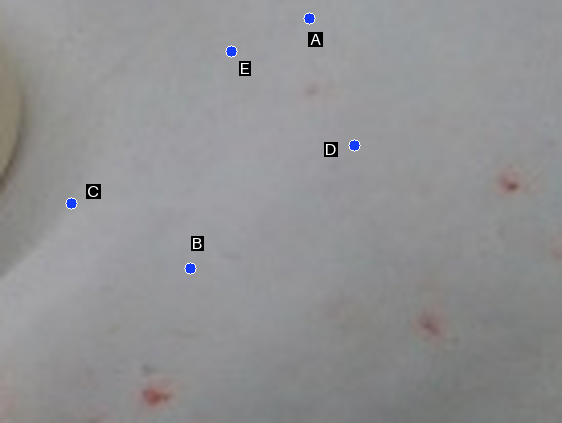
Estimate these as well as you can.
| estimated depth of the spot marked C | 16.7 centimetres |
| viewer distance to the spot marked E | 18.1 centimetres |
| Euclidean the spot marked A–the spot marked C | 6.0 centimetres |
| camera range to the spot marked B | 15.5 centimetres |
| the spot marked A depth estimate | 18.2 centimetres |
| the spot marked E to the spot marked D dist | 3.5 centimetres |
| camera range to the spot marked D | 16.3 centimetres |
